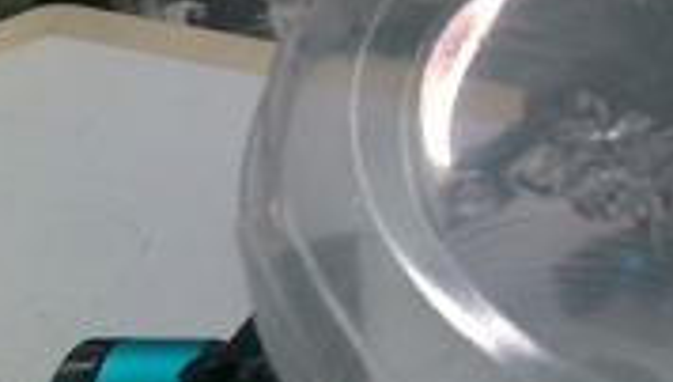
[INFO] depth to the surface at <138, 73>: 57.7 centimetres
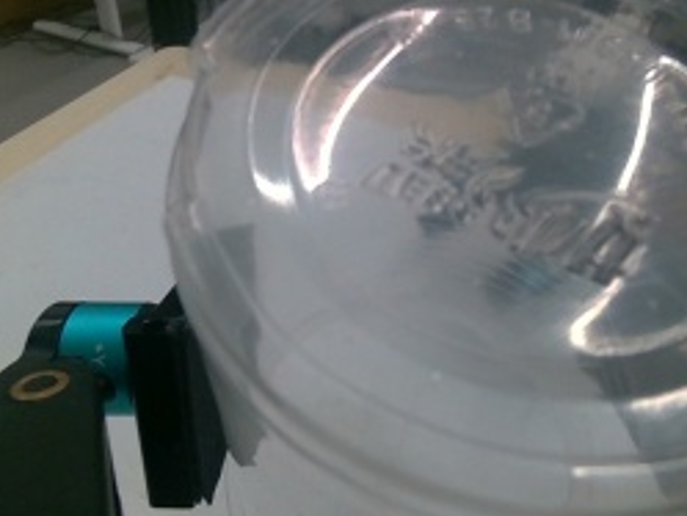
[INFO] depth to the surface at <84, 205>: 46.3 centimetres
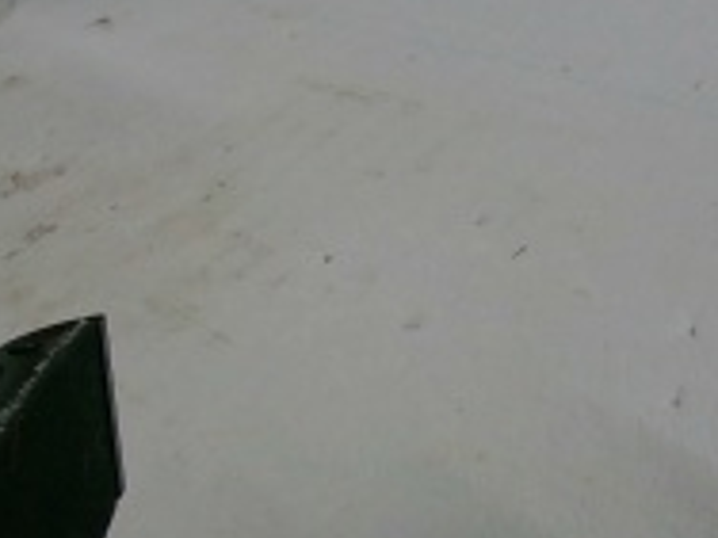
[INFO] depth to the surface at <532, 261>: 18.9 centimetres
